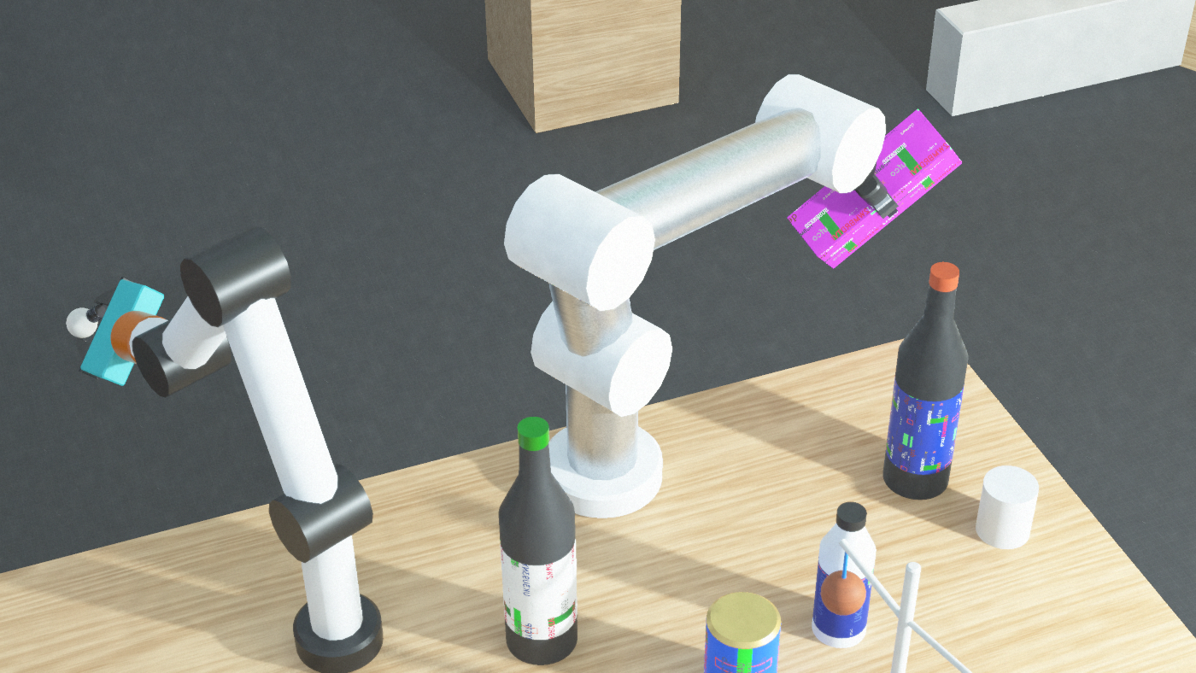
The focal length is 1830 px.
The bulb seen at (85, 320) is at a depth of 209 cm.
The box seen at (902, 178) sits 230 cm from the camera.
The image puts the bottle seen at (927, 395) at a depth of 199 cm.
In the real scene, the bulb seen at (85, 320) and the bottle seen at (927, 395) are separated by 95 cm, point to point.
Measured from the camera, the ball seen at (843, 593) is 172 cm away.
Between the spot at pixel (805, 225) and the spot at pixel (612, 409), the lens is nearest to the spot at pixel (612, 409).
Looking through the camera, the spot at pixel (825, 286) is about 358 cm away.
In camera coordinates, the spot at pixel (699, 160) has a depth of 196 cm.
